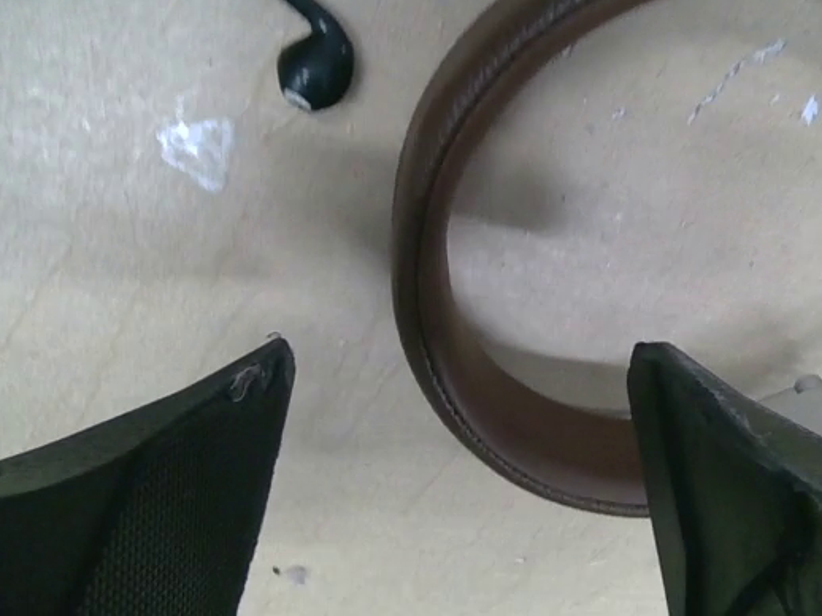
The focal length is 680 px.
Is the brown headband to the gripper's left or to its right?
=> The lateral correction needed for the brown headband is to the right.
